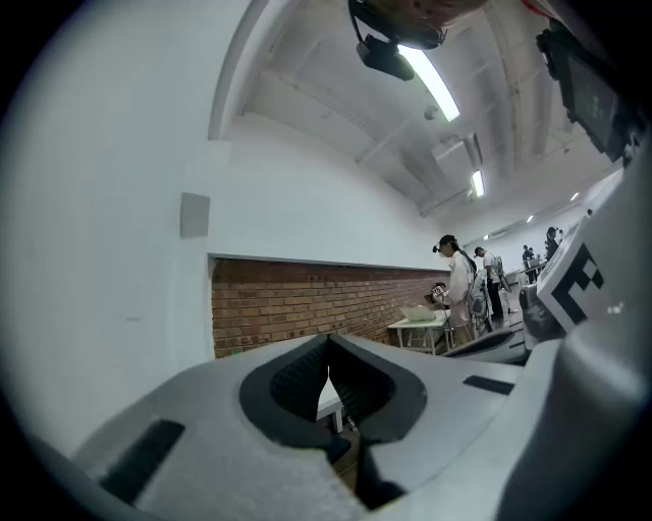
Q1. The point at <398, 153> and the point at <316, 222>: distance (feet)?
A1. It comes to 7.4 ft.

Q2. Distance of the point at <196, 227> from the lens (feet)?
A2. About 2.2 ft.

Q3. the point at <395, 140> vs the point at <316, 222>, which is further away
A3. Farther: the point at <395, 140>

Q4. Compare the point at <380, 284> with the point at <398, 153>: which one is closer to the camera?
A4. The point at <380, 284>, it seems.

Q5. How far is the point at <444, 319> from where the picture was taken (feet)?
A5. 4.4 ft, roughly.

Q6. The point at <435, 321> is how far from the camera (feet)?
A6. Approximately 4.4 ft.

